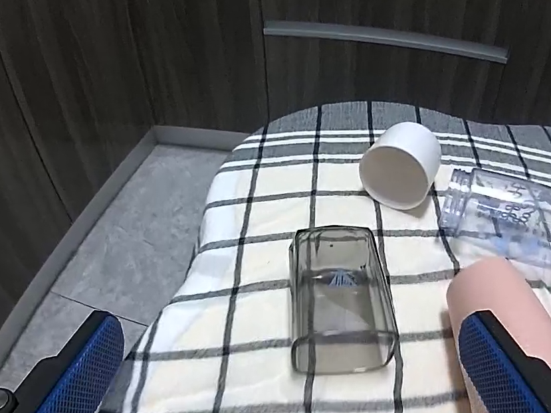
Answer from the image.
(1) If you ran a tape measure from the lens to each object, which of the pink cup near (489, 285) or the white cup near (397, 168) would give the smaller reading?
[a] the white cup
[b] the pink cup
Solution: [b] the pink cup
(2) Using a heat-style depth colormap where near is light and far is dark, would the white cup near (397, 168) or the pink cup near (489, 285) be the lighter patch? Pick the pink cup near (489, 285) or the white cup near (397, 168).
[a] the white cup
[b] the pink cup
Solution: [b] the pink cup
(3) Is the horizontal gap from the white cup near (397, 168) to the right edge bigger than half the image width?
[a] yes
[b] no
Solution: [b] no
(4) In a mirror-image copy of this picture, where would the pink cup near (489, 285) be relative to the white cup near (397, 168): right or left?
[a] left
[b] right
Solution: [a] left
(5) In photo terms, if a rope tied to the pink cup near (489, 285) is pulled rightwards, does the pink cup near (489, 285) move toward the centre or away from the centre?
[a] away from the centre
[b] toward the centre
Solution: [a] away from the centre
